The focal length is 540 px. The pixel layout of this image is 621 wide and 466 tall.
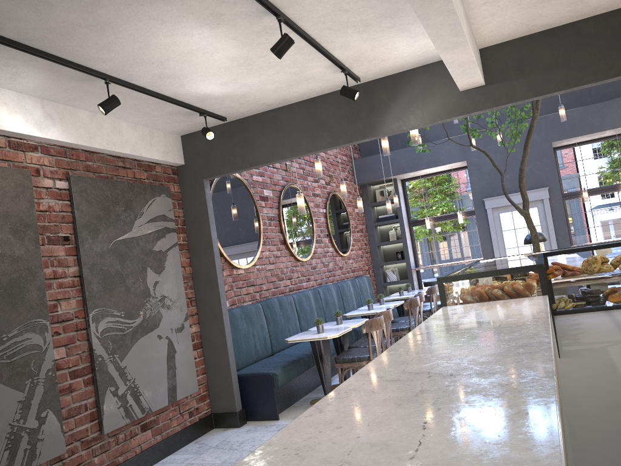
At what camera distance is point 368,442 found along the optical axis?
89cm

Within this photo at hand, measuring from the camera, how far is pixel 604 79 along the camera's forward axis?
4.04 m

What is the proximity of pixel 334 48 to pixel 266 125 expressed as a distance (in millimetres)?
1418

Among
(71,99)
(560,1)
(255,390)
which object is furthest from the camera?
(255,390)

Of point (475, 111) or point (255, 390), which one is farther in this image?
point (255, 390)

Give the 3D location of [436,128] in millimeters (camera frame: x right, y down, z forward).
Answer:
(2619, -2272, 11137)

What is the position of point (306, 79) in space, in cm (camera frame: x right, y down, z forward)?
(-3, -132, 448)

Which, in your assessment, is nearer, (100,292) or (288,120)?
(100,292)

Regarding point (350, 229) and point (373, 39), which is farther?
point (350, 229)

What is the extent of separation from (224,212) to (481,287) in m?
4.06

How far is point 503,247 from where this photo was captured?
32.6 ft

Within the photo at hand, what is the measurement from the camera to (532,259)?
326 cm

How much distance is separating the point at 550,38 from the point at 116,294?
4.03 metres

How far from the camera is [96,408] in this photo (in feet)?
13.6

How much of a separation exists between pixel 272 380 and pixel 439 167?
21.6ft

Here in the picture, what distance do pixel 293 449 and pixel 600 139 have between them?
1074 centimetres

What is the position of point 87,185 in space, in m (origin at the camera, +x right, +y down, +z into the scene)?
(-1.81, -0.43, 4.36)

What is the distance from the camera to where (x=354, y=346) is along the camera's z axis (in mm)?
6002

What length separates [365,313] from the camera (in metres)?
7.08

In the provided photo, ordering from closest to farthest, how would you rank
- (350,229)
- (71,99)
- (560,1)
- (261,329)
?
(560,1)
(71,99)
(261,329)
(350,229)

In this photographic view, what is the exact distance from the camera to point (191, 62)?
3783 mm

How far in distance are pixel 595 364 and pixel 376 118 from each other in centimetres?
297

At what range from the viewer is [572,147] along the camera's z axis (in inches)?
400
